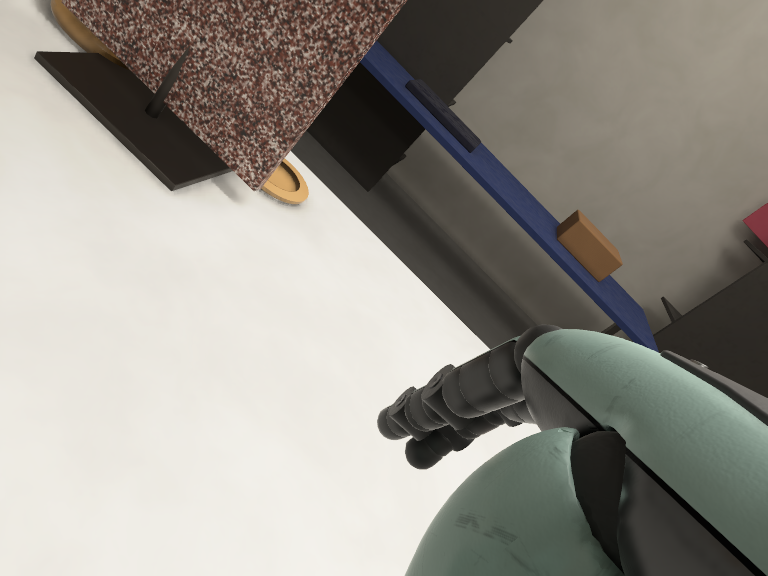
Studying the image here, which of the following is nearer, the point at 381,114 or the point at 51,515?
the point at 51,515

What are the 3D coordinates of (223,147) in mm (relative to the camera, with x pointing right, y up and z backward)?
(-337, 295, -1128)

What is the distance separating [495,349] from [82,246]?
0.854 meters

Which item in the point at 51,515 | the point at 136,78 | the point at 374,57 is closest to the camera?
the point at 51,515

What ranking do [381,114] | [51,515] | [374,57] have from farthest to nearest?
[381,114], [374,57], [51,515]

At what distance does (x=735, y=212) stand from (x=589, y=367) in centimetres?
445.5

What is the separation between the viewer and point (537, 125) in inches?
154.85

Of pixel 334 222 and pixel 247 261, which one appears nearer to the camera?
pixel 247 261

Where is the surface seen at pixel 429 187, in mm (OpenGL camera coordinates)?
(366, 809, -4329)

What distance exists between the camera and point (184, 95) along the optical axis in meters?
1.109

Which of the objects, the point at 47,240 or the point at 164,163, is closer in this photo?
the point at 47,240

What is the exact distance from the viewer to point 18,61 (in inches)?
39.31

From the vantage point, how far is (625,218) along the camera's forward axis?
3.998 m

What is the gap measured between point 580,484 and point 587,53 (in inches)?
164.77

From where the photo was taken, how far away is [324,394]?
0.982 metres

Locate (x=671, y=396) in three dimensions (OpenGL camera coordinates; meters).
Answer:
(0.039, -0.015, -0.073)

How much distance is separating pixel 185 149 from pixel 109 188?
245 millimetres

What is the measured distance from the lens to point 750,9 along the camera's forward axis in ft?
10.969

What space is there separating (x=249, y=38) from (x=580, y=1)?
3316 millimetres

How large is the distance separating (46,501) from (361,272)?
0.889 metres

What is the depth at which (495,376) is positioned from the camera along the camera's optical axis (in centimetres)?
12.7

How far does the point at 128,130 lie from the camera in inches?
41.72

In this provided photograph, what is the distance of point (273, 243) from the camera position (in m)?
1.183
